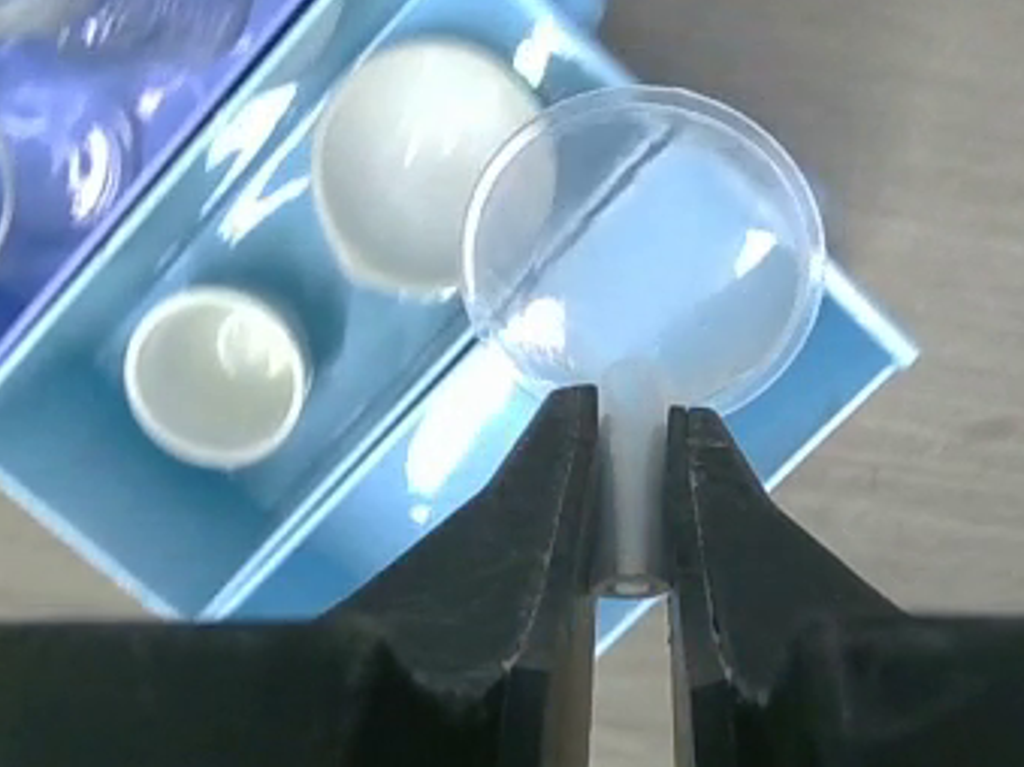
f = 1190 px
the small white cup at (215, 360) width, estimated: 4.5 cm
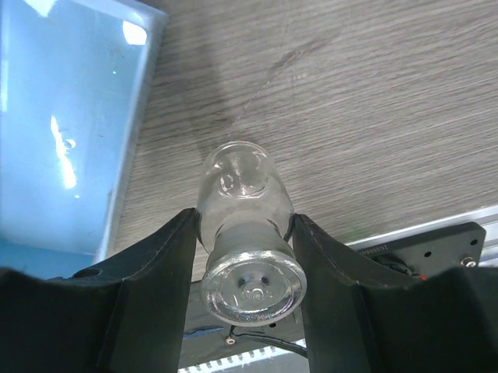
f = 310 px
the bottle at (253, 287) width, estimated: 4.2 cm
